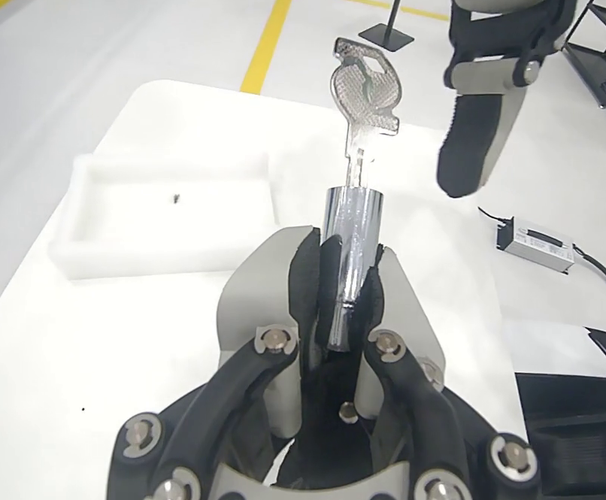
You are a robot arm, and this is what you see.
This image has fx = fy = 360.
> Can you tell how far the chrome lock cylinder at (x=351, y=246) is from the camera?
Looks like 0.108 meters.
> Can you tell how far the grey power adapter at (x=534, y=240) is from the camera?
Looks like 1.329 meters.
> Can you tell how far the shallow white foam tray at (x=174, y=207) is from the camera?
Looks like 0.475 meters.
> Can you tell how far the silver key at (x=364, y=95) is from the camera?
Looks like 0.118 meters.
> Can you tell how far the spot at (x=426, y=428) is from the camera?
Looks like 0.066 meters.
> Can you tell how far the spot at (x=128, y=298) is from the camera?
Looks like 0.410 meters.
